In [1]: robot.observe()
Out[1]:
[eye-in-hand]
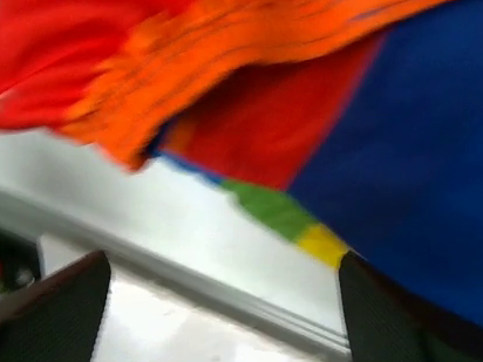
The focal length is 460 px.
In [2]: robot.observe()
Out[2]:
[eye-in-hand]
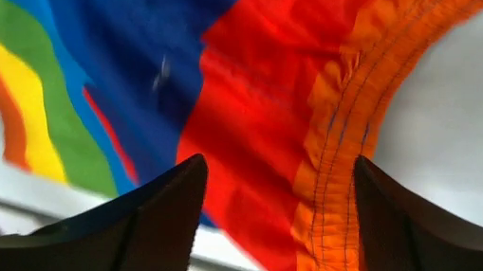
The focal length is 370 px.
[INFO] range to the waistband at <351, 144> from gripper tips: 6.1 cm
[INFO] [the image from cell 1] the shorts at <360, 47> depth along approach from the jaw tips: 12.1 cm
